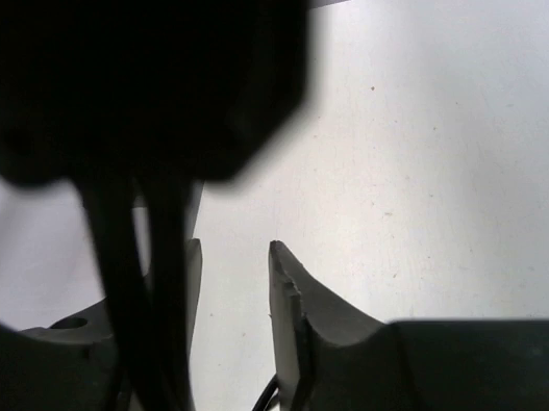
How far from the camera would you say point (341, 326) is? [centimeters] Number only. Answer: 7.4
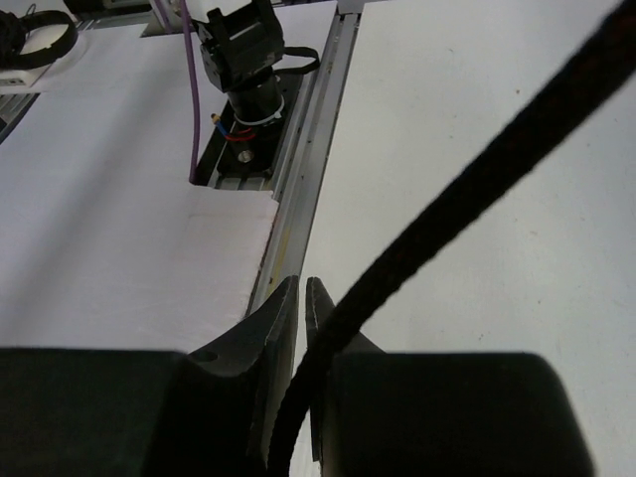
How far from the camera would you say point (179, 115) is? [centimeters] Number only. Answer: 55.1
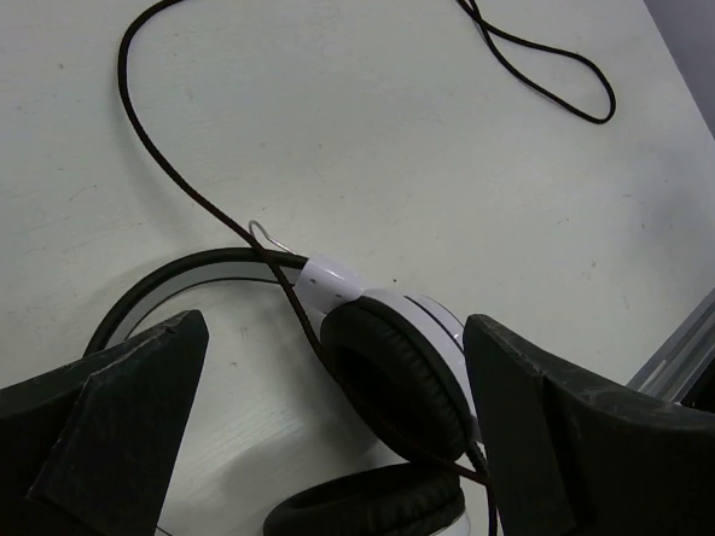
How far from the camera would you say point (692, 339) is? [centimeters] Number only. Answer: 48.6
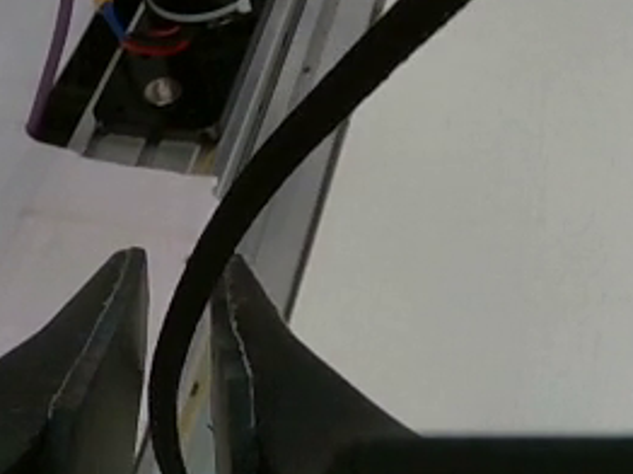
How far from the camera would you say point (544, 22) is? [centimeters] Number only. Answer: 50.1
